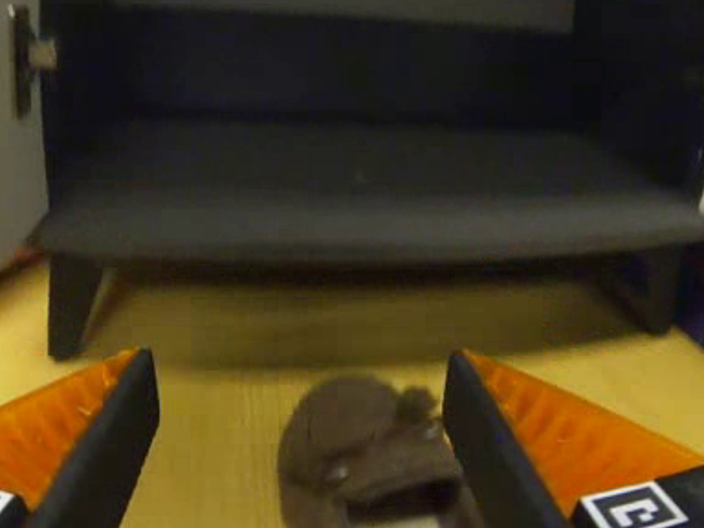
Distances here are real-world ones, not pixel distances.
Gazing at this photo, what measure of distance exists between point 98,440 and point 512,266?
18.72 inches

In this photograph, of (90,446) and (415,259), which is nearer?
(90,446)

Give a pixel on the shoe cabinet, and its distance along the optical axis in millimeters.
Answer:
[363, 182], 403 millimeters

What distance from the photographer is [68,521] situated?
0.292ft

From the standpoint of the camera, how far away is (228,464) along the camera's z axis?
0.31 m

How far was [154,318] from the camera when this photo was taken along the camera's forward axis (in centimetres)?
42.3

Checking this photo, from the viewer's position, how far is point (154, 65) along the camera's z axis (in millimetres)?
504

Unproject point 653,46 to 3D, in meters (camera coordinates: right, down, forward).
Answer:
(0.267, -0.194, 0.426)

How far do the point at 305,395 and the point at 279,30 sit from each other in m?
0.38

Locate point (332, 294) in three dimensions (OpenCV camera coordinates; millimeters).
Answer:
(-15, 29, 482)

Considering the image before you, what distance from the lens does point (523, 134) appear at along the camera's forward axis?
0.55 meters

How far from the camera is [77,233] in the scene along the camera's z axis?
294 mm

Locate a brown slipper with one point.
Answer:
[400, 527]

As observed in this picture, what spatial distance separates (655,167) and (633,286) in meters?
0.12

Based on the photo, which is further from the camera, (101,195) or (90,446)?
(101,195)

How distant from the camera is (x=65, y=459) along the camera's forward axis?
10.4 cm

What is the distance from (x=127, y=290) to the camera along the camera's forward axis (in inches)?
17.60

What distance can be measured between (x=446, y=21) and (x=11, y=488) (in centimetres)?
56.4
